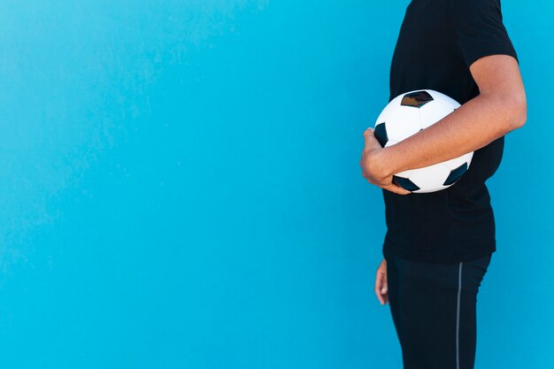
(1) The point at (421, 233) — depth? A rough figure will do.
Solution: 6 ft
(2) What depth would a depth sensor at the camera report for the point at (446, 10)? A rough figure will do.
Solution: 6 ft
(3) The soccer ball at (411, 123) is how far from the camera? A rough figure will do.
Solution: 6 ft
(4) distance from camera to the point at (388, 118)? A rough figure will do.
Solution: 6 ft
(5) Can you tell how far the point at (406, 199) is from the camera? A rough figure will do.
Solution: 6 ft
